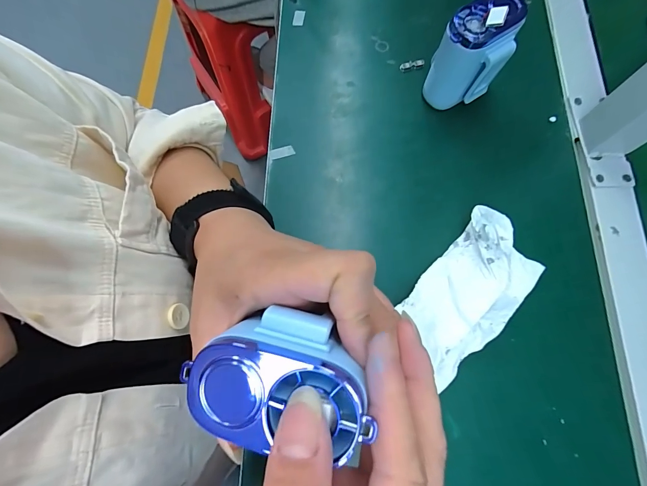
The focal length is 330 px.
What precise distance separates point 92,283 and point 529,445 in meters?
0.319

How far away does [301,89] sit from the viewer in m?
0.341

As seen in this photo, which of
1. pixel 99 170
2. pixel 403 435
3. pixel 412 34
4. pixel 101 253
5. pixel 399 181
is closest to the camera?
pixel 403 435

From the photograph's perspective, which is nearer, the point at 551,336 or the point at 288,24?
the point at 551,336

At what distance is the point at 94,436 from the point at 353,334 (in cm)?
13.2

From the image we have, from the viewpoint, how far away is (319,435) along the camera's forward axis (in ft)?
0.348

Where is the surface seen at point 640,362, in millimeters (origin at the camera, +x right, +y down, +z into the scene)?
(263, 100, 275)

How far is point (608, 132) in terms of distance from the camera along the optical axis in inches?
11.18

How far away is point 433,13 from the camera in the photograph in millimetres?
366

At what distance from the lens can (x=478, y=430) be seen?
0.257m

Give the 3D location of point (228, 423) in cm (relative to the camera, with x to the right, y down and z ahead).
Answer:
(-3.5, 6.7, 12.3)

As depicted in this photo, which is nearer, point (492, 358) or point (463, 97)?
point (492, 358)

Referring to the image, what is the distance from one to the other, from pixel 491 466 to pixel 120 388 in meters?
0.260

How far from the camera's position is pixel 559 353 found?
274 mm

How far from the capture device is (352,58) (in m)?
0.355

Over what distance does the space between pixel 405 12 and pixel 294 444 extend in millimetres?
428

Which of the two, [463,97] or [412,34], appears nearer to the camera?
[463,97]

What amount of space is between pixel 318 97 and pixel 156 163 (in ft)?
0.566

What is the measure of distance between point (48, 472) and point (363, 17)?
446 mm

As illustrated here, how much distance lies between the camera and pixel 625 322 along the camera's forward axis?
283mm

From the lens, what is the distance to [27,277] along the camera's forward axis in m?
0.154

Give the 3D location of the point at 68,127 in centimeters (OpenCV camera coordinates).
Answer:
(-15.1, -6.8, 19.6)

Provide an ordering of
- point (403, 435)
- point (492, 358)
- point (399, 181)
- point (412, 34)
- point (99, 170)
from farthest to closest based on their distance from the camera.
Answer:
point (412, 34), point (399, 181), point (492, 358), point (99, 170), point (403, 435)
